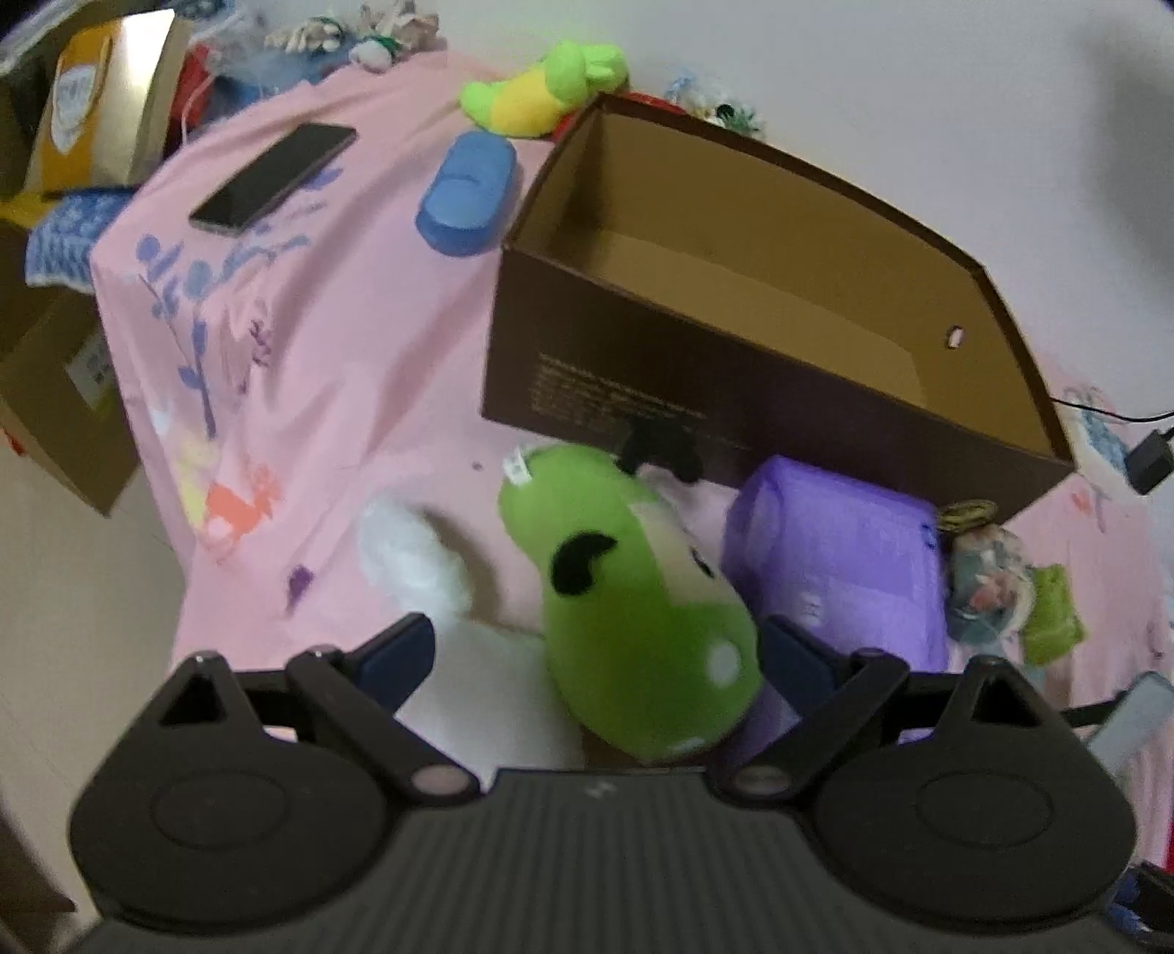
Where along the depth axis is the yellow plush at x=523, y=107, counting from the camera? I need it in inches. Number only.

16.1

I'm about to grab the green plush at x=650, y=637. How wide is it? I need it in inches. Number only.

2.4

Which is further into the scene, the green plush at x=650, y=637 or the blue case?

blue case

